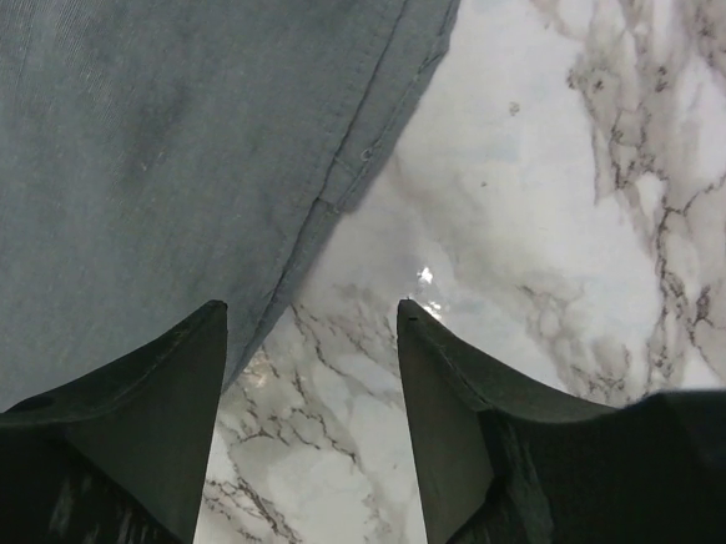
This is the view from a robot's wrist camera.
Should the end effector go left or right so it's aligned with the garment at (92, 191)? Tell me briefly. Answer: In this image, the garment at (92, 191) sits on the gripper's left.
